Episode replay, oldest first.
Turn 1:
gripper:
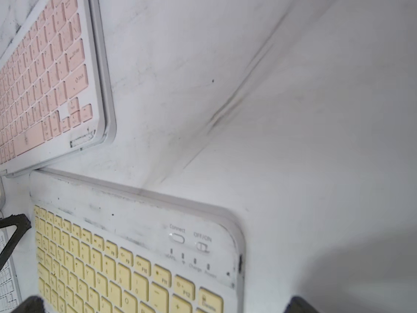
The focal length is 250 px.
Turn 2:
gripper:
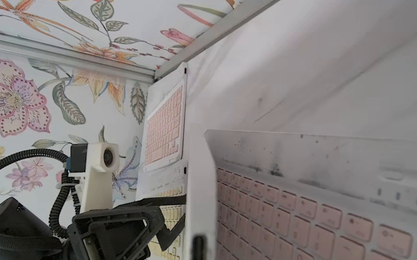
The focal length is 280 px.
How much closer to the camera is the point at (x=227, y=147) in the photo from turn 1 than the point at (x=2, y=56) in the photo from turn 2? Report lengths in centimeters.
51.4 cm.
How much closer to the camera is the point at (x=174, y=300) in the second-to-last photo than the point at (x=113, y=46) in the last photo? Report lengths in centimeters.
46.6 cm.
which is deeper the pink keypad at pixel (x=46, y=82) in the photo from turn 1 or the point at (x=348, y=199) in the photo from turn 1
The pink keypad at pixel (x=46, y=82) in the photo from turn 1.
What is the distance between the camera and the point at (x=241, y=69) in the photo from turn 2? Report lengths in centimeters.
28.5 cm.
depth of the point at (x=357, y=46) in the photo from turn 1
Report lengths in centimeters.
9.7 cm.
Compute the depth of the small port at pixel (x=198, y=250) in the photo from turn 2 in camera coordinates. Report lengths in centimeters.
6.7 cm.
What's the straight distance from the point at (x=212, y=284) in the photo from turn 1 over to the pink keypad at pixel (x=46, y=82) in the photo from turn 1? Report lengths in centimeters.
19.7 cm.
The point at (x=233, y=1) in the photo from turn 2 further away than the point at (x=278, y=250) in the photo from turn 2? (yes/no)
Yes.
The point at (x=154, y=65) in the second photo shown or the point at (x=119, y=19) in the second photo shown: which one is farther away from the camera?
The point at (x=154, y=65) in the second photo shown.
